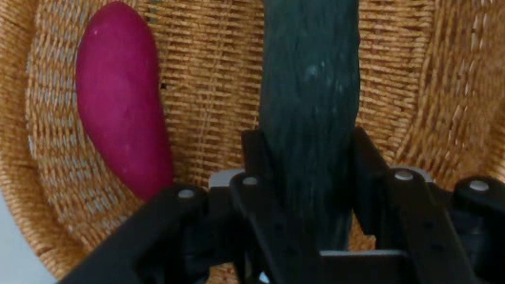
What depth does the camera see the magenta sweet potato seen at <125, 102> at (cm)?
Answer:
31.3
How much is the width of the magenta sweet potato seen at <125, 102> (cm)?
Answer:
4.5
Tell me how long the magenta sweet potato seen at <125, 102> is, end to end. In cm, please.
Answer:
10.8
